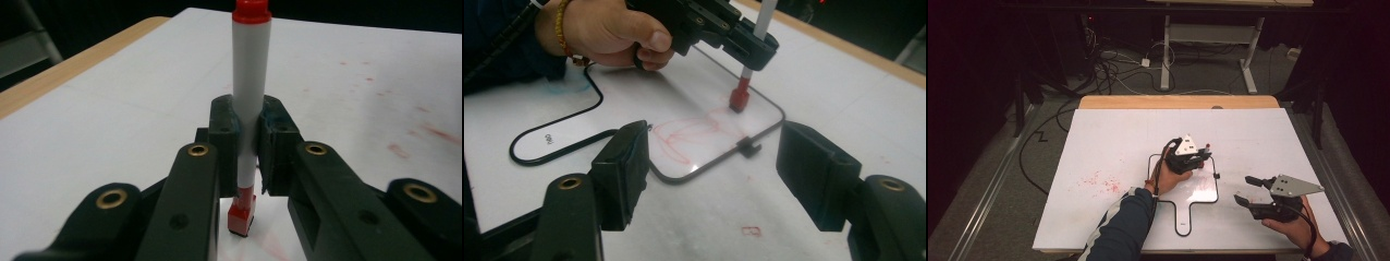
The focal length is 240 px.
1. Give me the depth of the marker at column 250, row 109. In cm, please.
9.0 cm
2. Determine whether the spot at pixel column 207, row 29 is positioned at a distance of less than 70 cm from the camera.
yes
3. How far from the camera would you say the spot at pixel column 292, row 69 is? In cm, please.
27.7 cm
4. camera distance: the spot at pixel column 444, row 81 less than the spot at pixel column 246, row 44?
no
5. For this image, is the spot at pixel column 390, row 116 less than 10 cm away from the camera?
no
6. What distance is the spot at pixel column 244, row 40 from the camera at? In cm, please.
7.3 cm
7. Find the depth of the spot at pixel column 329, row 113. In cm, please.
21.7 cm
